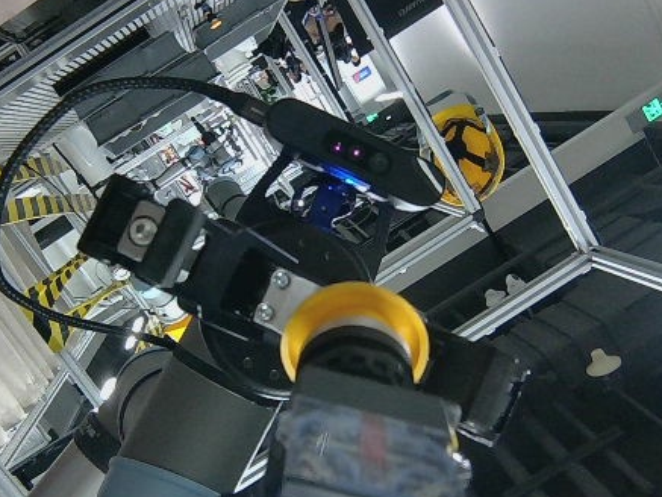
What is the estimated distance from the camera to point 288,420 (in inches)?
5.08

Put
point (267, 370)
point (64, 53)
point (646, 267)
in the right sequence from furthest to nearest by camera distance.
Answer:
point (64, 53), point (646, 267), point (267, 370)

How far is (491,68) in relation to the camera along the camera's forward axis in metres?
1.268

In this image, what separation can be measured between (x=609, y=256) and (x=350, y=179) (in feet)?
3.403

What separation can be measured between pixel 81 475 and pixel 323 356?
1.361 feet

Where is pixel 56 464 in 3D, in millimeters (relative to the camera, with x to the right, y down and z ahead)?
(-210, 166, 520)

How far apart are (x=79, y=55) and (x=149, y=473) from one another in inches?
64.71

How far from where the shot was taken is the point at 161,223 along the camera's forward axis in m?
0.213

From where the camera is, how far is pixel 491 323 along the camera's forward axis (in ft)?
4.356

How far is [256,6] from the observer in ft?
7.674

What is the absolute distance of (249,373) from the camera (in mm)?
279

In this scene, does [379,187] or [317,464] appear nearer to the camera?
[317,464]

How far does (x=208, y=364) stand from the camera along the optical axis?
1.330 ft

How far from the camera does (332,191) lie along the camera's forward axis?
31.9cm

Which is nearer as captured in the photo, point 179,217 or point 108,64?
point 179,217

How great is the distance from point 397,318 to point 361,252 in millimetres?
126

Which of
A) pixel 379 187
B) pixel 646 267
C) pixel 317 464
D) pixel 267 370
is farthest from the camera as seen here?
pixel 646 267

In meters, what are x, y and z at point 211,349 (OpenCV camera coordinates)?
(-0.048, 0.040, 0.278)

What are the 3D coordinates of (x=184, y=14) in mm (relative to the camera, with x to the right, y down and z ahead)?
(-432, -686, 2069)

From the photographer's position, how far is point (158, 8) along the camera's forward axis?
189.9cm

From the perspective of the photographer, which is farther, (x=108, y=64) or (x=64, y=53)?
(x=108, y=64)

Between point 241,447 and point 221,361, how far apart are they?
0.495ft

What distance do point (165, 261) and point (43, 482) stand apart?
39.0cm
